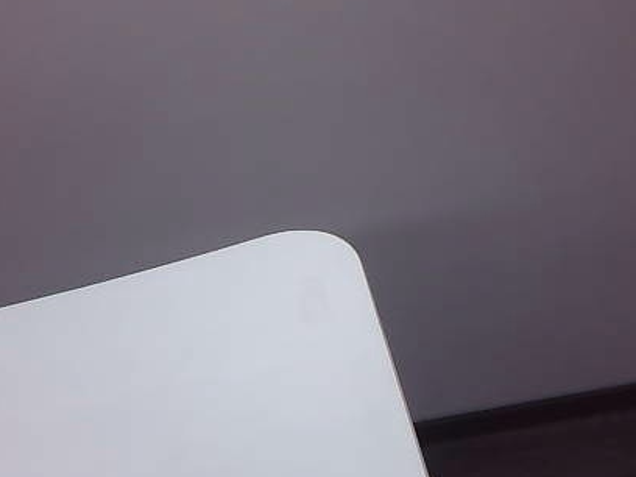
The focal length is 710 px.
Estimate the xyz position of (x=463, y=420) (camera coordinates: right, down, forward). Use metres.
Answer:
(0.222, 0.276, 1.069)

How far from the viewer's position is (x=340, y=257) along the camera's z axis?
46.1 centimetres

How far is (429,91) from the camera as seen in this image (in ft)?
2.369

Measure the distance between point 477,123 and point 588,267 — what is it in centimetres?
26.6

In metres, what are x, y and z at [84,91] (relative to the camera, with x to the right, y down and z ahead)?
(-0.229, -0.145, 0.707)

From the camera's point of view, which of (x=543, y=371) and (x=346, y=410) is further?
(x=543, y=371)

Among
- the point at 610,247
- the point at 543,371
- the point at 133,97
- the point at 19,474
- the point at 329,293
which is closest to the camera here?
the point at 19,474

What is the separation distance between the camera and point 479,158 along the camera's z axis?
77.2cm

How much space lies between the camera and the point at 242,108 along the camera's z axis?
727 mm

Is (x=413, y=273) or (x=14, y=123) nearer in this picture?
(x=14, y=123)

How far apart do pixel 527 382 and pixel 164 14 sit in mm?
707

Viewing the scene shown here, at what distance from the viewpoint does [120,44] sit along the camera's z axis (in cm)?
68.2

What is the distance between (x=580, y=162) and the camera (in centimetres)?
77.9

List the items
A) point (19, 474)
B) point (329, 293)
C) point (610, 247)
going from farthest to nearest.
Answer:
point (610, 247)
point (329, 293)
point (19, 474)

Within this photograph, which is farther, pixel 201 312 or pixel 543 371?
pixel 543 371

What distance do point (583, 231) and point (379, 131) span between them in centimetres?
28.7

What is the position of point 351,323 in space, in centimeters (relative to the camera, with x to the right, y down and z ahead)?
(1.9, 4.9, 40.9)

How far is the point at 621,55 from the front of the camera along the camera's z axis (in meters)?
0.703

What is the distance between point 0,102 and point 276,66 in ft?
0.901

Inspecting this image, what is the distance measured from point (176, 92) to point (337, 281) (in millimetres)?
355

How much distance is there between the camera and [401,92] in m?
0.722

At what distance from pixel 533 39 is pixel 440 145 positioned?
0.140 m

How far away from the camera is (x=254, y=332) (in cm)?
41.5
